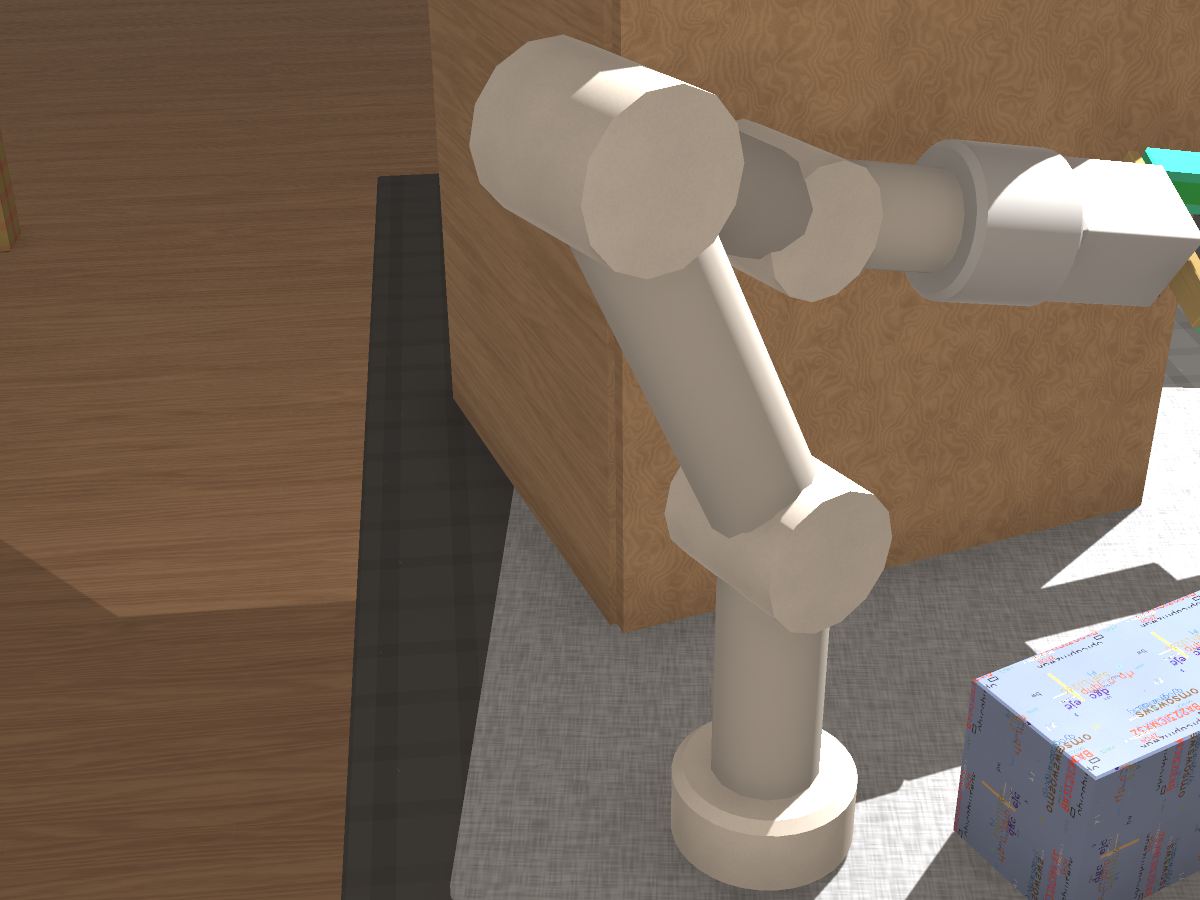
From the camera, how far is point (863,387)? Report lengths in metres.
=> 0.741
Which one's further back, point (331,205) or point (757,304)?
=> point (331,205)
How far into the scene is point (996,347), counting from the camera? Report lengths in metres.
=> 0.760
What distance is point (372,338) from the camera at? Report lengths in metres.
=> 1.034
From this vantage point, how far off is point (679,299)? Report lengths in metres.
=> 0.472
